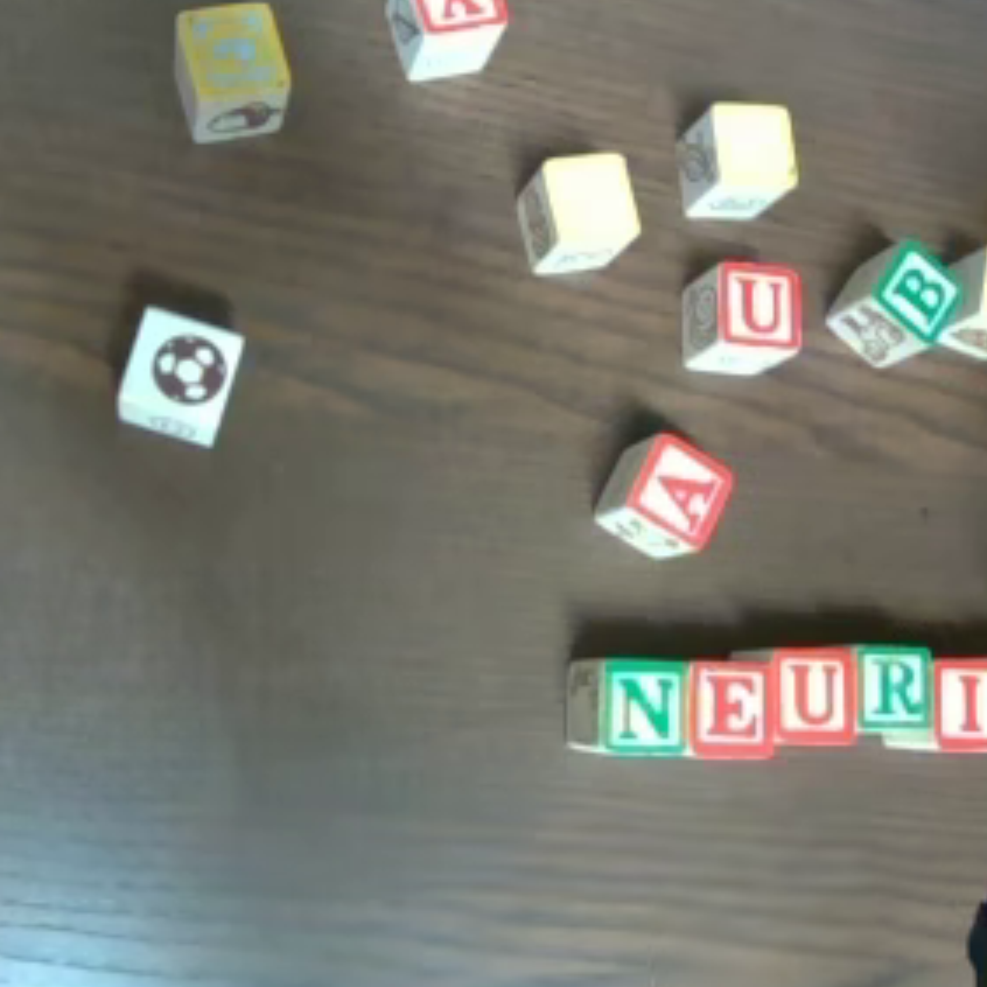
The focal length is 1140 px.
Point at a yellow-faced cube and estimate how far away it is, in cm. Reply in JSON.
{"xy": [232, 71], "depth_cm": 35.5}
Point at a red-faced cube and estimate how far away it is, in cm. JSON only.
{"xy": [747, 295], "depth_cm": 38.8}
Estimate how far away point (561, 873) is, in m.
0.373
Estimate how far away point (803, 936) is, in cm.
39.1
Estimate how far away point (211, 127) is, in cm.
36.9
